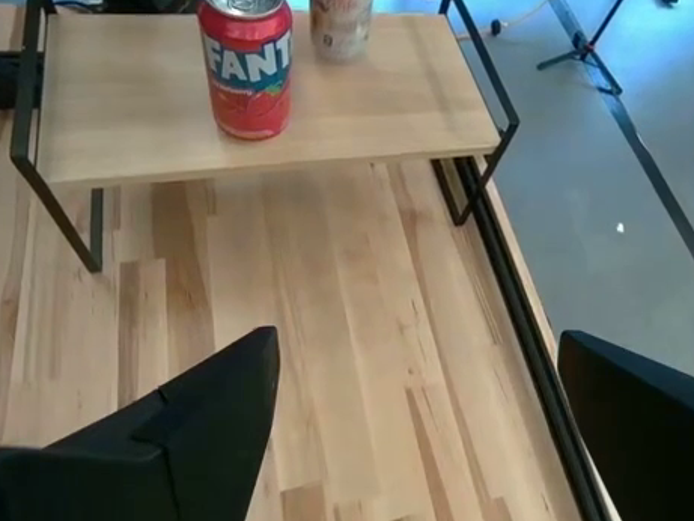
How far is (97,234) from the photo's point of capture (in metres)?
0.534

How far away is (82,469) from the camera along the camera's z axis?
0.046 m

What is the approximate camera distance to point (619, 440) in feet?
0.269

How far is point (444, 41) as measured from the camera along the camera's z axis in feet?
1.745

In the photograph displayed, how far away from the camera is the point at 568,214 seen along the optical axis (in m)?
1.737

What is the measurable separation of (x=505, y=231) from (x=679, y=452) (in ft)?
1.777

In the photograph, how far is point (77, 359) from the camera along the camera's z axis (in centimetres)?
47.2

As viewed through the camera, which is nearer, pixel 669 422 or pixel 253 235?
pixel 669 422

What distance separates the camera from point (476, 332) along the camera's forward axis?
529mm

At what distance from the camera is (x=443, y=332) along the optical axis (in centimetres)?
52.6

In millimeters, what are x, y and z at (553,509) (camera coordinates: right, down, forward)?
(197, 239, 448)

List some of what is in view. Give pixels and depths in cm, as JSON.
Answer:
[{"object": "pale can", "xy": [342, 30], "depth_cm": 45.8}]

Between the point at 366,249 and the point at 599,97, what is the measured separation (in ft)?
6.573

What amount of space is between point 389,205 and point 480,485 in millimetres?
326

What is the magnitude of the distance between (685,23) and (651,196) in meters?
1.349

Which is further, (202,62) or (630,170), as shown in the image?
(630,170)

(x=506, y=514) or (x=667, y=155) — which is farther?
(x=667, y=155)

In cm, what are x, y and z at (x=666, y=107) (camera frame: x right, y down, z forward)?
(145.3, -69.7, 210.3)
